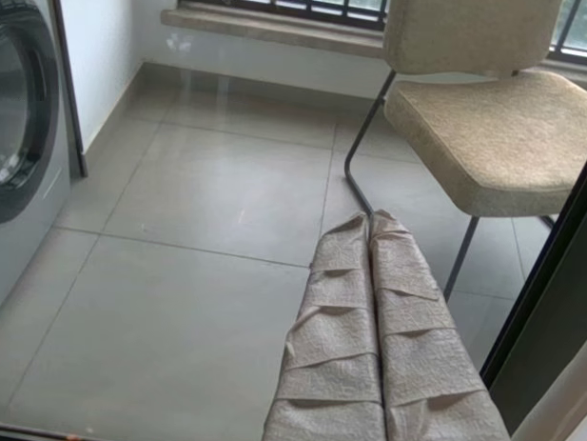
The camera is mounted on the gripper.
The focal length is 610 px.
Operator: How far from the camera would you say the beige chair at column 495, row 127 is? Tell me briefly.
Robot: Roughly 5.1 feet from the viewpoint.
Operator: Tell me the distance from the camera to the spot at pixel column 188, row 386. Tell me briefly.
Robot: Somewhere near 4.4 feet.
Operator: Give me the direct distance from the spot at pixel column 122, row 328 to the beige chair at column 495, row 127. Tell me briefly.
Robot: Around 3.4 feet, point to point.
